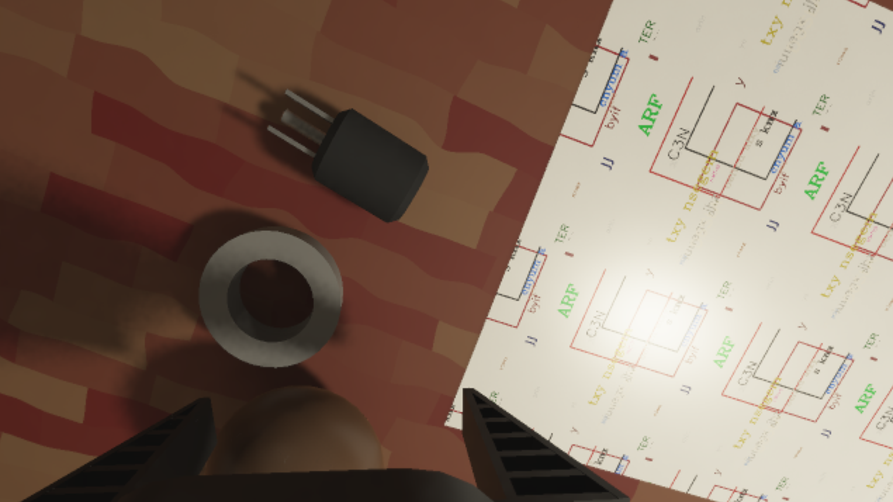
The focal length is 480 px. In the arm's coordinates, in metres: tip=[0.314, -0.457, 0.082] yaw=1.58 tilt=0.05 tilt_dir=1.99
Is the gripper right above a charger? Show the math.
Charger: pixel (360, 161)
Going straight down, the gripper lands at: (344, 360)
Offset right in the picture ≈ 0.011 m
Offset up in the picture ≈ 0.080 m
Picture right, in the arm's axes = (cos(yaw), sin(yaw)) = (cos(1.58), sin(1.58)) = (-0.009, 1.000)
Picture up, in the arm's axes = (-sin(yaw), cos(yaw)) = (-1.000, -0.009)
Move = offset right × picture right + offset up × picture up = 0.011 × (-0.009, 1.000) + 0.080 × (-1.000, -0.009) = (-0.080, 0.010) m
Goal = tip + move = (0.314, -0.457) + (-0.080, 0.010) = (0.234, -0.447) m
Distance to move = √((-0.080)² + 0.010²) = 0.081 m
Lined up (within 0.02 m)? 0.081 ≥ 0.02, so no
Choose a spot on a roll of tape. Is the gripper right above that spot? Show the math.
Roll of tape: pixel (242, 324)
Going straight down, the gripper lands at: (344, 360)
Offset right in the picture ≈ -0.038 m
Offset up in the picture ≈ 0.022 m
Picture right, in the arm's axes = (cos(yaw), sin(yaw)) = (cos(1.58), sin(1.58)) = (-0.009, 1.000)
Picture up, in the arm's axes = (-sin(yaw), cos(yaw)) = (-1.000, -0.009)
Move = offset right × picture right + offset up × picture up = -0.038 × (-0.009, 1.000) + 0.022 × (-1.000, -0.009) = (-0.022, -0.038) m
Goal = tip + move = (0.314, -0.457) + (-0.022, -0.038) = (0.292, -0.495) m
Distance to move = √((-0.022)² + (-0.038)²) = 0.044 m
Lined up (within 0.02 m)? 0.044 ≥ 0.02, so no
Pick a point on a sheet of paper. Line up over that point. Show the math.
Sheet of paper: pixel (717, 248)
Going straight down, the gripper lands at: (344, 360)
Offset right in the picture ≈ 0.159 m
Offset up in the picture ≈ 0.043 m
Picture right, in the arm's axes = (cos(yaw), sin(yaw)) = (cos(1.58), sin(1.58)) = (-0.009, 1.000)
Picture up, in the arm's axes = (-sin(yaw), cos(yaw)) = (-1.000, -0.009)
Move = offset right × picture right + offset up × picture up = 0.159 × (-0.009, 1.000) + 0.043 × (-1.000, -0.009) = (-0.044, 0.159) m
Goal = tip + move = (0.314, -0.457) + (-0.044, 0.159) = (0.270, -0.298) m
Distance to move = √((-0.044)² + 0.159²) = 0.165 m
Already lined up (within 0.02 m)? 0.165 ≥ 0.02, so no
